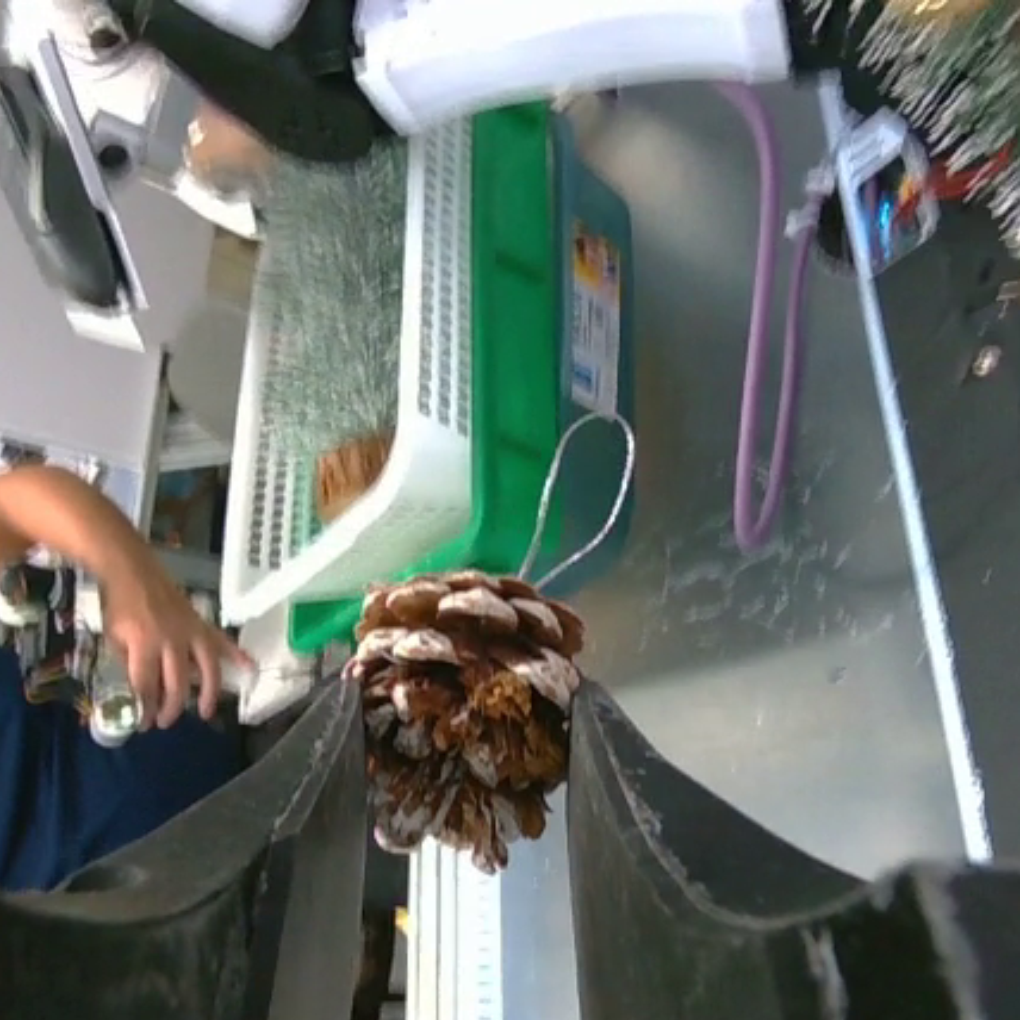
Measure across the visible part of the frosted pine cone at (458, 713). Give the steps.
Actual span ≈ 4.0 cm
Edges: (441, 841), (477, 574)
Span in the image = √((477 − 441)² + (841 − 574)²) = 269 px
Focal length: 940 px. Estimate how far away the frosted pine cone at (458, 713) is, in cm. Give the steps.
Distance from the camera = focal length × actual span / span in the image = 940 × 4.0 / 269 = 14.0 cm
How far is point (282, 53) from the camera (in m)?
0.428
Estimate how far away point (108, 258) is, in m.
0.503
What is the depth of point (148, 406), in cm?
214.1
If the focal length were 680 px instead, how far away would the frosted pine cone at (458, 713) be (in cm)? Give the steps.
Distance from the camera = focal length × actual span / span in the image = 680 × 4.0 / 269 = 10.1 cm
